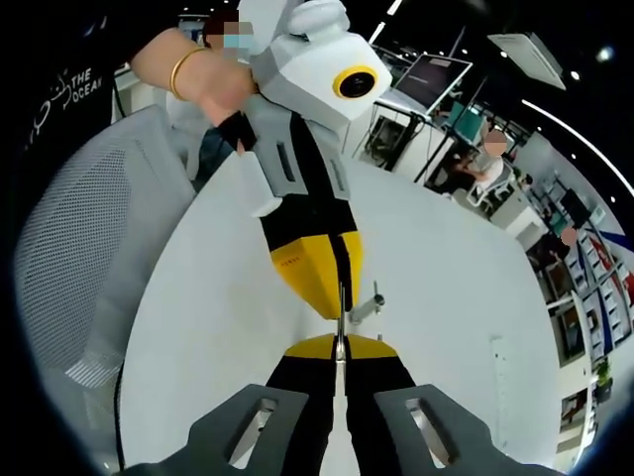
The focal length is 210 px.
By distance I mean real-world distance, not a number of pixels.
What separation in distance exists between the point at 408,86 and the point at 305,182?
0.751 meters

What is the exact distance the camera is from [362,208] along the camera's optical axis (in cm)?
39.3

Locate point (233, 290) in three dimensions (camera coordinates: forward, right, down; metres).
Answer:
(0.222, -0.112, 0.055)

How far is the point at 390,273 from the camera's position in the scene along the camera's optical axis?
317 mm

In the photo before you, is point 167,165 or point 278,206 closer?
point 278,206

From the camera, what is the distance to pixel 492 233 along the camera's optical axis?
592 millimetres

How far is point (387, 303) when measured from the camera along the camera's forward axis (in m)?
0.280

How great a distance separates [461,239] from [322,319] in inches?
16.76

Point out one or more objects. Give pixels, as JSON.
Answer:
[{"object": "thin cotter pin", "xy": [342, 319]}]

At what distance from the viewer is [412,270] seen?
338 millimetres

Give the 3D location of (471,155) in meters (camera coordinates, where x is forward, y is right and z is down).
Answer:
(1.904, 1.658, -1.024)

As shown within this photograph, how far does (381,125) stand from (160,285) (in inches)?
92.65

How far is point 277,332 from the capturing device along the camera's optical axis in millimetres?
210

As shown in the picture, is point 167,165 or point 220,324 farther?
point 167,165

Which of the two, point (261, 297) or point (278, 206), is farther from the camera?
point (261, 297)

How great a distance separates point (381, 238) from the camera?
36.0 cm

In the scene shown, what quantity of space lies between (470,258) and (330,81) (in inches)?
19.53

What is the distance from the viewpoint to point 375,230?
1.205 ft
